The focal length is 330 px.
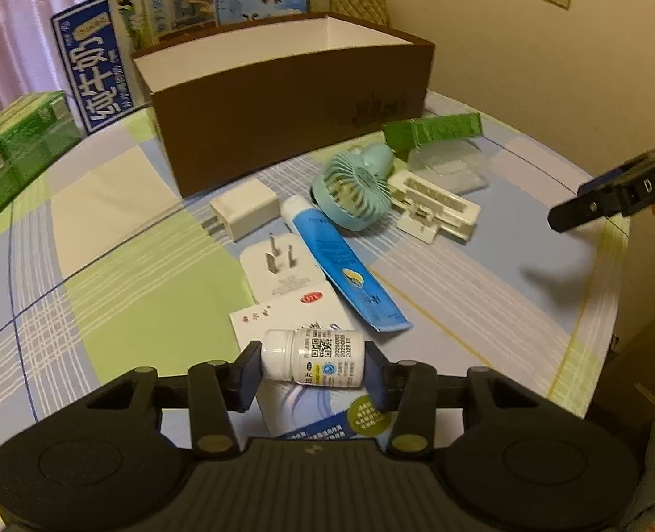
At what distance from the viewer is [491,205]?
316 mm

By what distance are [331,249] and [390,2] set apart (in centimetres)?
104.2

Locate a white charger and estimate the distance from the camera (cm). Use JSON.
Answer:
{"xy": [245, 206], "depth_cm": 27.1}

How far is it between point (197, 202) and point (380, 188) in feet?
0.583

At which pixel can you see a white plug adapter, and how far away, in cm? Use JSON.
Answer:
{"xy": [276, 269], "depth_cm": 22.3}

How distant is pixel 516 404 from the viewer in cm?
7.5

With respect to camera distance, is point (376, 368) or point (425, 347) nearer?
point (376, 368)

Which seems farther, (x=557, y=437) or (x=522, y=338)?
(x=522, y=338)

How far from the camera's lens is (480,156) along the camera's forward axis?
1.231ft

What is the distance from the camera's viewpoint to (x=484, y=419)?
0.214 ft

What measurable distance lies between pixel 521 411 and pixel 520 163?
1.346 ft

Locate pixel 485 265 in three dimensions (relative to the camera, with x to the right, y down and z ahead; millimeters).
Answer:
(136, 0, 265)

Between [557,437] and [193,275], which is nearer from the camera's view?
[557,437]

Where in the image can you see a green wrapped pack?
[4, 158]

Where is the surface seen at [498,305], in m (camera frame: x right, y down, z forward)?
(0.136, 0.031, 0.239)

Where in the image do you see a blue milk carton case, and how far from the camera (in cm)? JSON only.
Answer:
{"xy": [94, 73], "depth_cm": 35.3}

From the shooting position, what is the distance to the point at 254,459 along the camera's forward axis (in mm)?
55

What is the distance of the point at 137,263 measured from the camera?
261 mm

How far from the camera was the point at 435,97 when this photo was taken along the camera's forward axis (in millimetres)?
488

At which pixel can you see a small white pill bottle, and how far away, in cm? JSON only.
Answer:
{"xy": [313, 357], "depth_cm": 14.1}

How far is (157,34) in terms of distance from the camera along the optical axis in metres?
0.387

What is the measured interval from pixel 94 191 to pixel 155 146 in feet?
0.342
